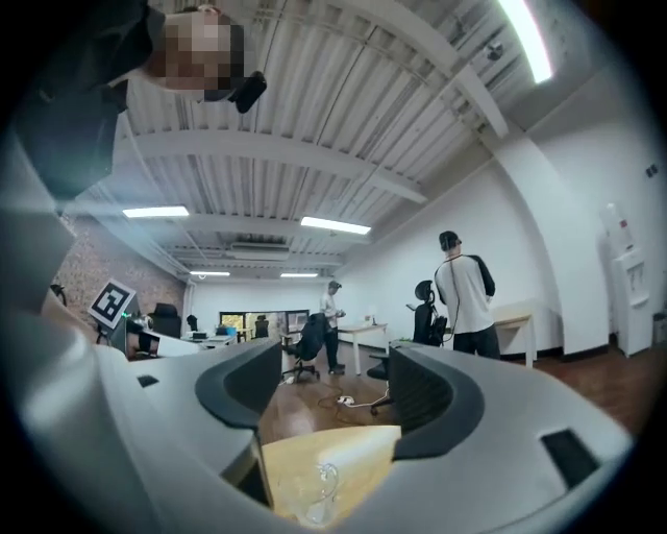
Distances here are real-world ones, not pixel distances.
What's the straight distance from the point at [312, 264] over to the point at [370, 262]?
~6.4 ft
Give me the depth of the point at [312, 264].
That's 16.5 ft.
I need to know which is nearer the camera, the point at [438, 247] or the point at [383, 292].
the point at [438, 247]
